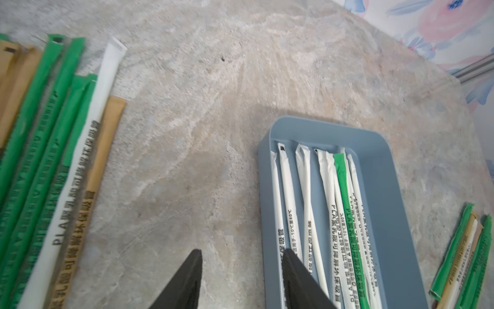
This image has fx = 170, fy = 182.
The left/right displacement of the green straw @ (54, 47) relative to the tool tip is 6.4 in left.
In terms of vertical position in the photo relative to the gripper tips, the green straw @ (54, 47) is further up.
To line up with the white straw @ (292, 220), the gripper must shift right.
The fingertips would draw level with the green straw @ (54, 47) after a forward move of 4.3 in.
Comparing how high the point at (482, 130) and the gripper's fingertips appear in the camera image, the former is higher.
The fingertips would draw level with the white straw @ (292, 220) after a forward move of 2.9 in.
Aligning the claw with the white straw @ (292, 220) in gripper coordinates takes 2.0 in right and 2.0 in down.
